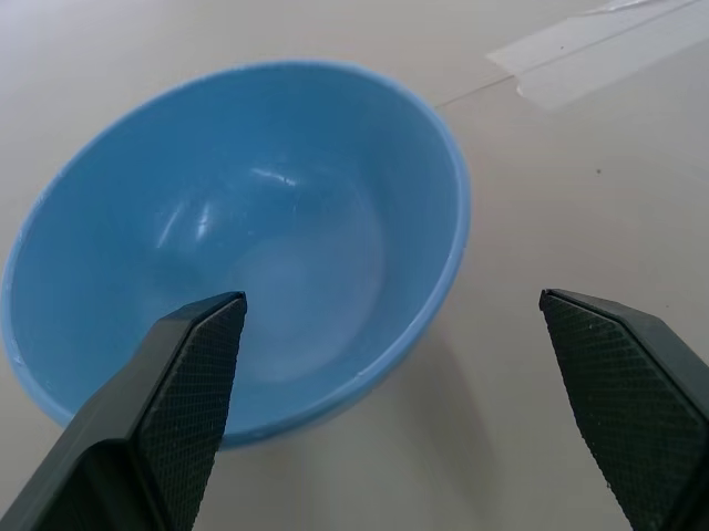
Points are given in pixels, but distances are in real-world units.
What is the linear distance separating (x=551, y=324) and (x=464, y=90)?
17.7cm

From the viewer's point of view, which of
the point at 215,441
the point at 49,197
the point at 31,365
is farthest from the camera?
the point at 49,197

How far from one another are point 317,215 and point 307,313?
4.4 centimetres

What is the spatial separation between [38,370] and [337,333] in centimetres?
8.7

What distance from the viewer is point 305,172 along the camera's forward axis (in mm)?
185

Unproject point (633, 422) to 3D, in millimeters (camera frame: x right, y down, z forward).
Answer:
(45, 25, 71)

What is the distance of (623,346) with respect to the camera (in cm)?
7.3

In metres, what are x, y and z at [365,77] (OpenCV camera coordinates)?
(0.004, -0.067, 0.154)

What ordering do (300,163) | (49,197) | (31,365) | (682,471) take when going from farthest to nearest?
(300,163) > (49,197) > (31,365) > (682,471)

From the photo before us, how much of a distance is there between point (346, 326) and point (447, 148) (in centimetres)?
6.9

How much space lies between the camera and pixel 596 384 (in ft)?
0.265

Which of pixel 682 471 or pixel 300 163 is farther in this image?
pixel 300 163

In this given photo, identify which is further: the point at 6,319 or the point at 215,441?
the point at 6,319

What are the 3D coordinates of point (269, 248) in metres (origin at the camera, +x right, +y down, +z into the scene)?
(-0.035, -0.008, 0.181)

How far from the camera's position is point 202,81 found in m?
0.171

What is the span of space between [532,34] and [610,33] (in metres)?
0.042

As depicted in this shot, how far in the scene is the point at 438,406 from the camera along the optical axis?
13.4cm

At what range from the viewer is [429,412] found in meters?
0.134

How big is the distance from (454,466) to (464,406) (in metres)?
0.017

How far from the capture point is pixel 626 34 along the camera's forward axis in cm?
24.1

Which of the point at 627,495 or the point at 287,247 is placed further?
the point at 287,247

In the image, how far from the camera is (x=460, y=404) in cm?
13.4

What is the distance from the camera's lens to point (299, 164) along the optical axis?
0.606 feet
